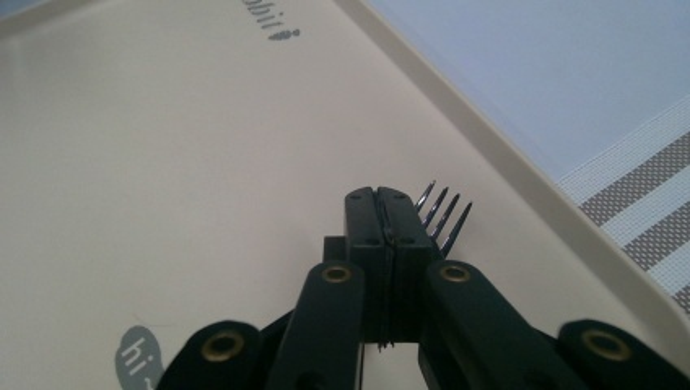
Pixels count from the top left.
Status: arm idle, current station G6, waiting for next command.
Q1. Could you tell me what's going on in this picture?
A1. A black gripper is over a cream tray with grey printing, with a fork partly hidden behind its jaws and a striped woven fabric off to the right.

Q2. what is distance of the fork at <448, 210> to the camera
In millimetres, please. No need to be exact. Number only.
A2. 159

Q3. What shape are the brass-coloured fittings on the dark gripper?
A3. Round, like rings

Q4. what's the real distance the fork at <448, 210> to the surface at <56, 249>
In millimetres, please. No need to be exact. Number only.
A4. 192

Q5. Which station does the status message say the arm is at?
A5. Station G6

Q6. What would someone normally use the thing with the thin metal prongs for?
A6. It is normally used for picking up and eating food.

